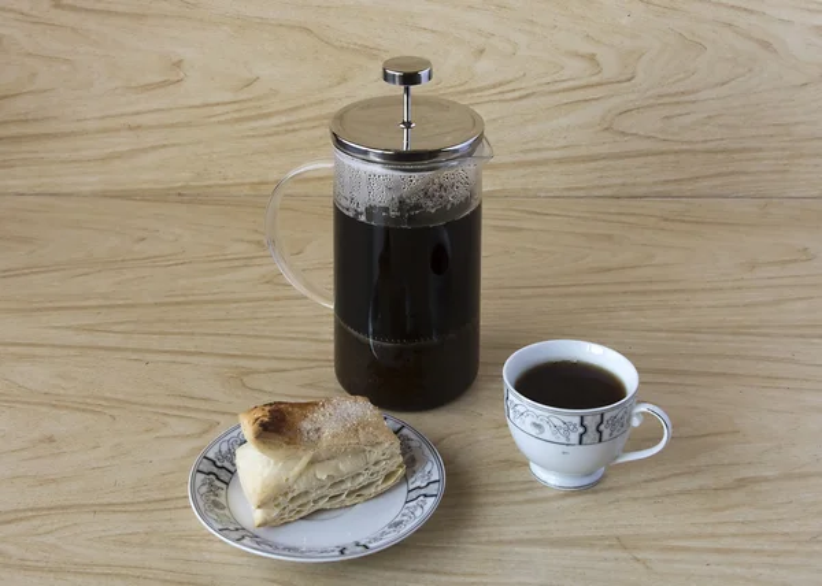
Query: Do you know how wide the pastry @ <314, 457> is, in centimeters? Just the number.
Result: 6.5
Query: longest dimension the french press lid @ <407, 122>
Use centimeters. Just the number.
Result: 9.6
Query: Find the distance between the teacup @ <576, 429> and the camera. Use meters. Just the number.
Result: 0.979
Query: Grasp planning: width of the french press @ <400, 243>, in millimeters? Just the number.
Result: 136
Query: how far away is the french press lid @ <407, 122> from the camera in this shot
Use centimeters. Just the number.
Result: 102.9
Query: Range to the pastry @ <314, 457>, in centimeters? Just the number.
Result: 98.6
